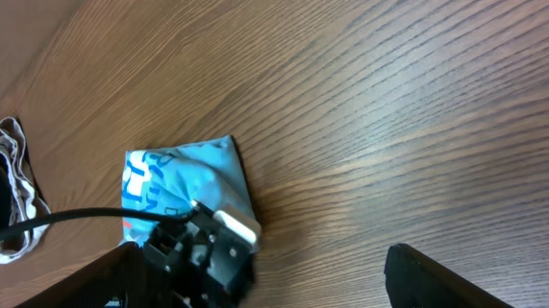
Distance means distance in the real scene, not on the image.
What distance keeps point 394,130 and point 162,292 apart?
0.742 feet

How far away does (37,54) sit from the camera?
54.0 cm

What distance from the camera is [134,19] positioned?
415 millimetres

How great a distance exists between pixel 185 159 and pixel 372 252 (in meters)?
0.224

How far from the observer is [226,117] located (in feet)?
1.205

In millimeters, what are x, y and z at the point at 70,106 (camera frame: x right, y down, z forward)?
(-346, -82, 513)

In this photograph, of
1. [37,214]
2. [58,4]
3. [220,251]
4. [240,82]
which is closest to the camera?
[220,251]

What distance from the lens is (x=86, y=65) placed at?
1.572 feet

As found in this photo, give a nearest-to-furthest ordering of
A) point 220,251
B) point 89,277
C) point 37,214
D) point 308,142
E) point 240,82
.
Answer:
point 89,277, point 220,251, point 308,142, point 240,82, point 37,214

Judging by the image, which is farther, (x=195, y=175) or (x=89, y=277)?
(x=195, y=175)

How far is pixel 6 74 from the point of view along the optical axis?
1.856ft

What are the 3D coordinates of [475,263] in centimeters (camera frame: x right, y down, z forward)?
(17.0, 9.3, 27.0)

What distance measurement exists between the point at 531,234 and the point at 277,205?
0.222 m

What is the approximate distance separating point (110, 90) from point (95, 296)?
46.2cm

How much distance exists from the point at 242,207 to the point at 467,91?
0.239 m

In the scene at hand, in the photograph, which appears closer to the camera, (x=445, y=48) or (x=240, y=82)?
(x=445, y=48)

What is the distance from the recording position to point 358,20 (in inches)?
11.13

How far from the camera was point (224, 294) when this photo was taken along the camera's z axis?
0.874 feet

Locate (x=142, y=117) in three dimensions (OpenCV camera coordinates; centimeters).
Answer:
(-18.7, -5.2, 43.5)

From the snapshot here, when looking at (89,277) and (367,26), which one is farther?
(367,26)

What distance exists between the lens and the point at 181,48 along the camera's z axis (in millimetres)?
383

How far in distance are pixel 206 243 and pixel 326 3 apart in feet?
0.799

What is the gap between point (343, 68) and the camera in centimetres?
29.5
